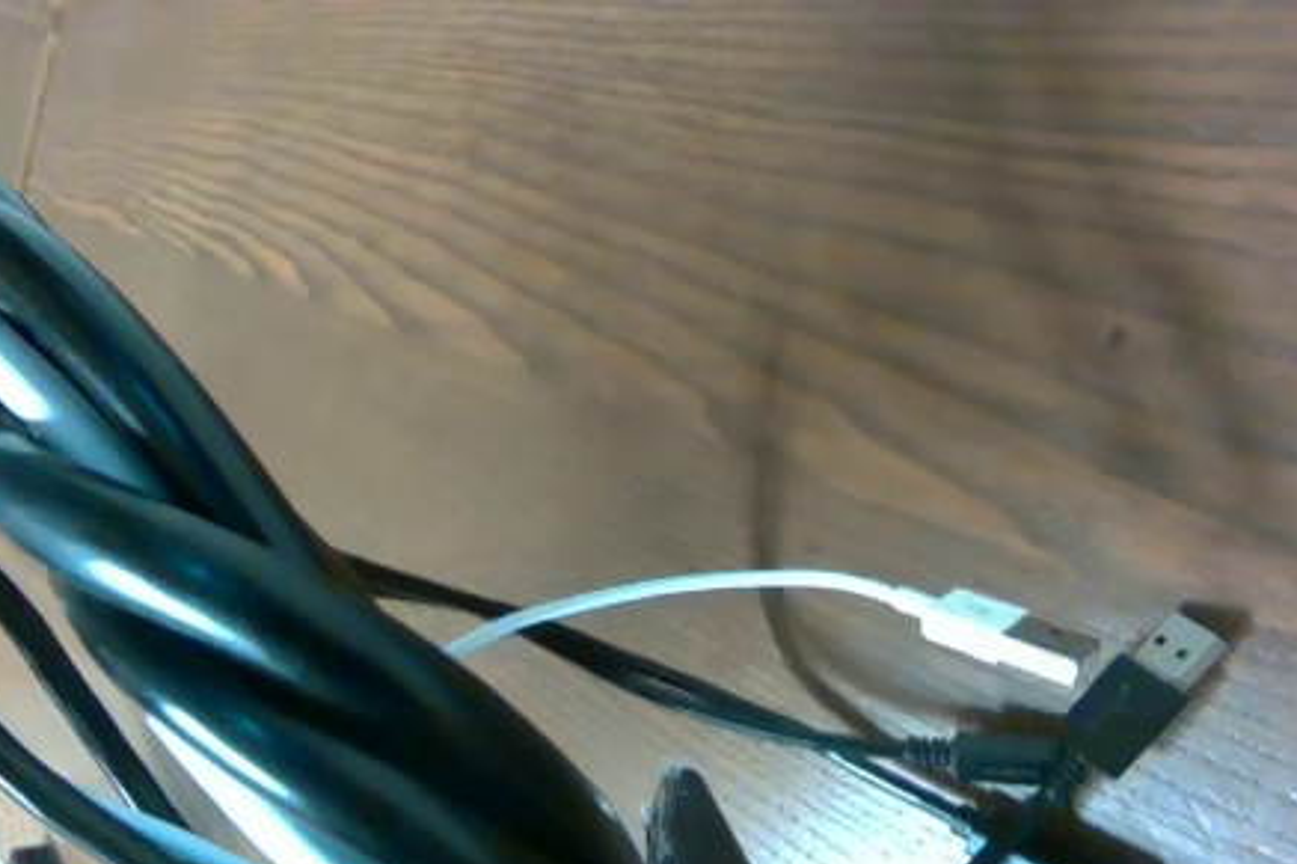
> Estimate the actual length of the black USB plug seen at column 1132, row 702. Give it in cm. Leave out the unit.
3.6
